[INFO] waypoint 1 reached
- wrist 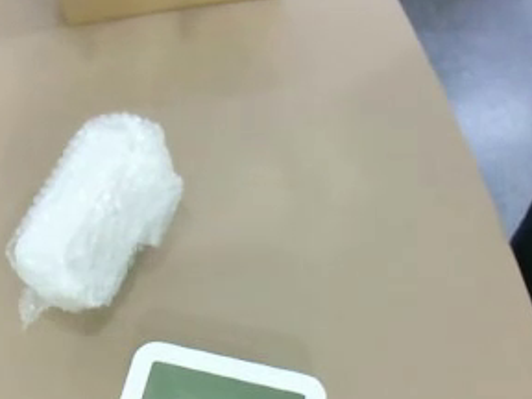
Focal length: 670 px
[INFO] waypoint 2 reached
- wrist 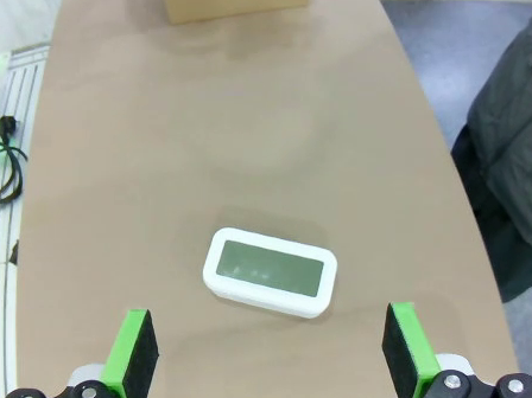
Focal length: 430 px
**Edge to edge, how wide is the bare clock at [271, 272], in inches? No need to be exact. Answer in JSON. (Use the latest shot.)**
{"value_in": 3}

